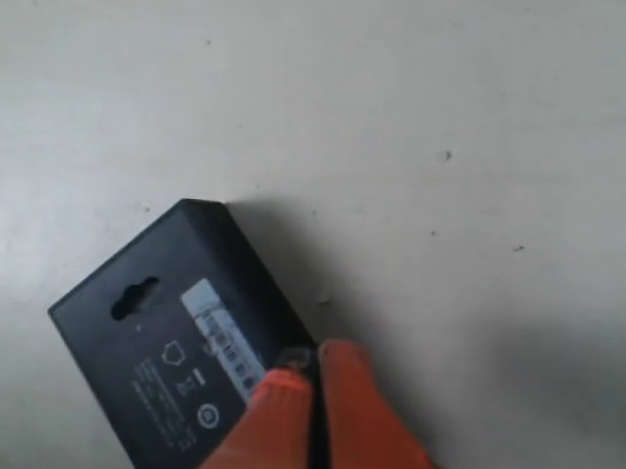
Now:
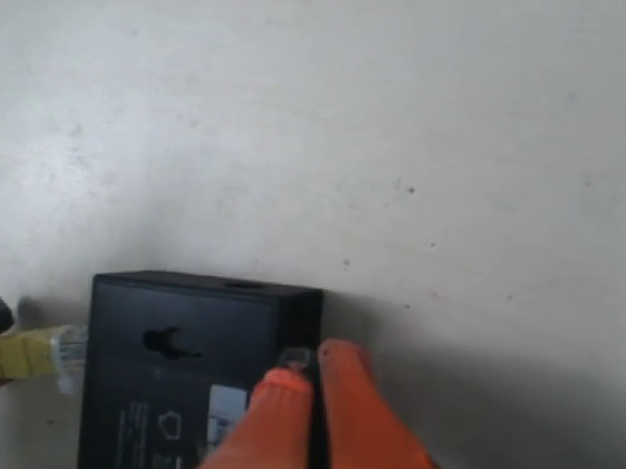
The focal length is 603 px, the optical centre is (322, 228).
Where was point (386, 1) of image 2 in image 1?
[106, 72]
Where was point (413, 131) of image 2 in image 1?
[139, 166]
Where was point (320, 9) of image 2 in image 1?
[61, 82]
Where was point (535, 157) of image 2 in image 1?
[222, 172]
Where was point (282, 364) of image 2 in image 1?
on the gripper
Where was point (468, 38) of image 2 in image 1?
[165, 93]
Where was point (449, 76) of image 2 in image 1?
[158, 122]
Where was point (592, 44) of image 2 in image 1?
[243, 88]
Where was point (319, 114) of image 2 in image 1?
[72, 163]
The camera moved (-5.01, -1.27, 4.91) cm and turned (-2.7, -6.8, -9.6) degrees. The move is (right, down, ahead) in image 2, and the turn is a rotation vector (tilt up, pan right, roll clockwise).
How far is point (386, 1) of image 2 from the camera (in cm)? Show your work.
Match in image 1: (106, 72)
Lens distortion: small
Corrected for the turn = (106, 72) rotated by (2.7, 6.8, 9.6) degrees = (211, 19)
Shift in x = 211 - 386 = -175 px
Pixels from centre = 211 - 322 = -111 px
Depth = (focal length × move right - pixels from centre × move ahead) / shift = (603 × (-5.01) - (-111) × 4.91) / (-175) = (-3021.03 - (-545.01)) / (-175) = -2476.02 / (-175) = 14.1 cm
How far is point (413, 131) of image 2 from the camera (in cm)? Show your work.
Match in image 1: (139, 166)
Lens distortion: small
Corrected for the turn = (139, 166) rotated by (2.7, 6.8, 9.6) degrees = (228, 116)
Shift in x = 228 - 413 = -185 px
Pixels from centre = 228 - 322 = -94 px
Depth = (focal length × move right - pixels from centre × move ahead) / shift = (603 × (-5.01) - (-94) × 4.91) / (-185) = (-3021.03 - (-461.54)) / (-185) = -2559.49 / (-185) = 13.8 cm
